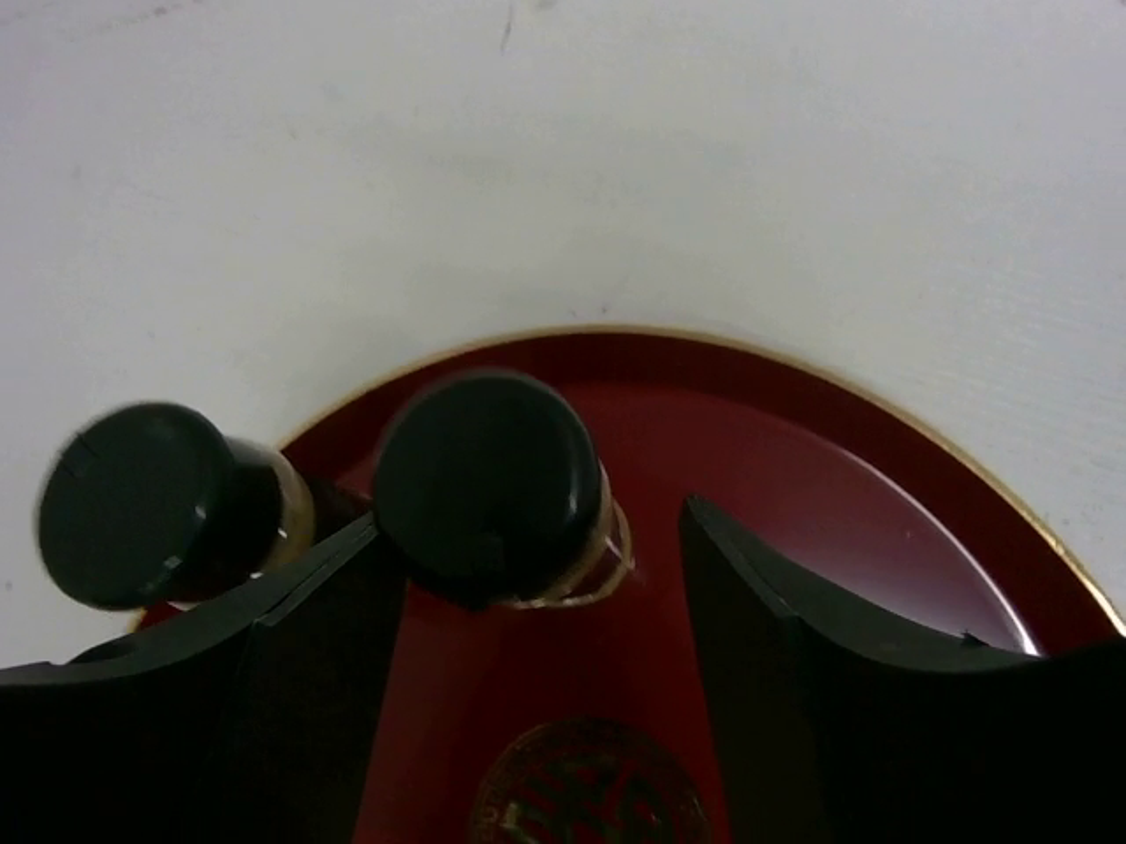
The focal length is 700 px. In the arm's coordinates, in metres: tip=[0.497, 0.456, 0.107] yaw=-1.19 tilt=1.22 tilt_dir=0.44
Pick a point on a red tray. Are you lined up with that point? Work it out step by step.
Red tray: at (831, 473)
Spot straight below the gripper: (543, 517)
Gap right in the image ≈ 0.077 m
Gap up in the image ≈ 0.024 m
Image right, in the arm's axes = (cos(yaw), sin(yaw)) = (cos(-1.19), sin(-1.19)) = (0.372, -0.928)
Image up, in the arm's axes = (-sin(yaw), cos(yaw)) = (0.928, 0.372)
Move = gap right * image right + gap up * image up = 0.077 * (0.372, -0.928) + 0.024 * (0.928, 0.372) = (0.051, -0.063) m
Goal = tip + move = (0.497, 0.456) + (0.051, -0.063) = (0.548, 0.393) m
Distance to move = sqrt(0.051^2 + (-0.063)^2) = 0.081 m
Lined up (within 0.02 m)? 0.081 >= 0.02, so no
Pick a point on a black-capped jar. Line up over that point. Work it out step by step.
Black-capped jar: at (162, 509)
Spot straight below the gripper: (543, 517)
Gap right in the image ≈ -0.067 m
Gap up in the image ≈ -0.002 m
Image right, in the arm's axes = (cos(yaw), sin(yaw)) = (cos(-1.19), sin(-1.19)) = (0.372, -0.928)
Image up, in the arm's axes = (-sin(yaw), cos(yaw)) = (0.928, 0.372)
Move = gap right * image right + gap up * image up = -0.067 * (0.372, -0.928) + (-0.002) * (0.928, 0.372) = (-0.027, 0.061) m
Goal = tip + move = (0.497, 0.456) + (-0.027, 0.061) = (0.470, 0.517) m
Distance to move = sqrt((-0.027)^2 + 0.061^2) = 0.067 m
Lined up before moving (within 0.02 m)? 0.067 >= 0.02, so no
